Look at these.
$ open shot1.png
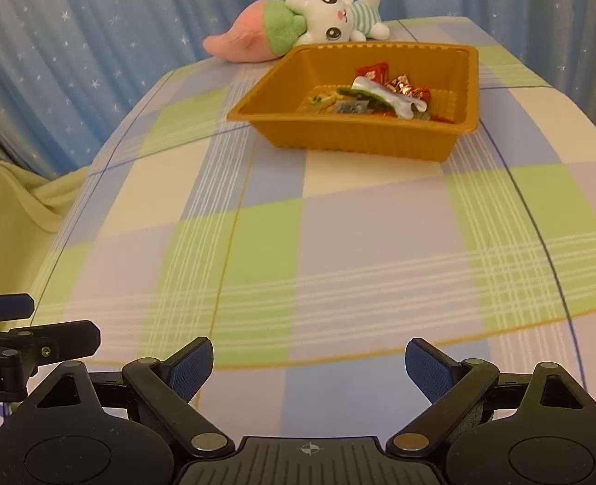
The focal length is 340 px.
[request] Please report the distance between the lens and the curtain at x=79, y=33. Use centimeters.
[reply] 73.5 centimeters
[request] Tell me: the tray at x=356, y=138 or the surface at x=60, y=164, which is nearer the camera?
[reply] the tray at x=356, y=138
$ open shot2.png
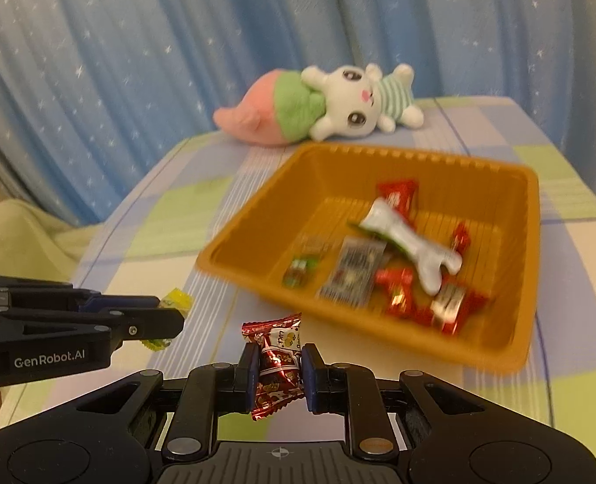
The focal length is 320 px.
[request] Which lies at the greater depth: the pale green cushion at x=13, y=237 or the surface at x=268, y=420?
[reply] the pale green cushion at x=13, y=237
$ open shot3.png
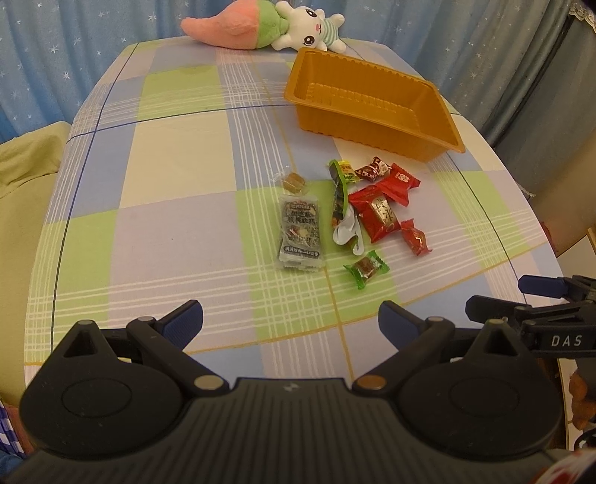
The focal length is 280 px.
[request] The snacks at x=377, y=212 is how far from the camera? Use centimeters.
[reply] 29.0 centimeters
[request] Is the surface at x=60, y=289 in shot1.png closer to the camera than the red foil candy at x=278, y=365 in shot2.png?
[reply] nope
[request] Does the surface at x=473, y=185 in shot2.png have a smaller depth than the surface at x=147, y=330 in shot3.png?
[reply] nope
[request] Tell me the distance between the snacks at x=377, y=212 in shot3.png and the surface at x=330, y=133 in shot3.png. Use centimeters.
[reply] 16.1 centimeters
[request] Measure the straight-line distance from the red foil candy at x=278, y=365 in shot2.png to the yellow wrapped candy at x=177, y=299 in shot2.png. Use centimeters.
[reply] 10.0 centimeters
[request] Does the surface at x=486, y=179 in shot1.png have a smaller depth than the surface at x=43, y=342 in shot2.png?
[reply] nope
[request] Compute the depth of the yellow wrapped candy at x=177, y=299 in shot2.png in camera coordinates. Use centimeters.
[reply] 20.3 centimeters
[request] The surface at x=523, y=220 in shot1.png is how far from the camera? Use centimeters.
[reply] 26.4 centimeters
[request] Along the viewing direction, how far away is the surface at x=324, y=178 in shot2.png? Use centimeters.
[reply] 39.8 centimeters
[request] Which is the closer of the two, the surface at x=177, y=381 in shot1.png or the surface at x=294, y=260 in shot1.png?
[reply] the surface at x=177, y=381 in shot1.png
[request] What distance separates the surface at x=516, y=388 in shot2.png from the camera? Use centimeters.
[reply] 18.7 centimeters
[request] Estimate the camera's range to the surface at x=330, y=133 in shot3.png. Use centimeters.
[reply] 38.5 centimeters
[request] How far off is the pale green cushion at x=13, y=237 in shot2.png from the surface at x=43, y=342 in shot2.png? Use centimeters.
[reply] 130.6 centimeters
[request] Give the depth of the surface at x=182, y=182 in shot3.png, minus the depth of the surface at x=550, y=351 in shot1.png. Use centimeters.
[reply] 12.7 centimeters
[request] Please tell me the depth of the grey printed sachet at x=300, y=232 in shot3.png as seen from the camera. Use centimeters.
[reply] 27.5 centimeters
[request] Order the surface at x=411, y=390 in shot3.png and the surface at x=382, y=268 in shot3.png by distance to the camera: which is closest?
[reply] the surface at x=411, y=390 in shot3.png
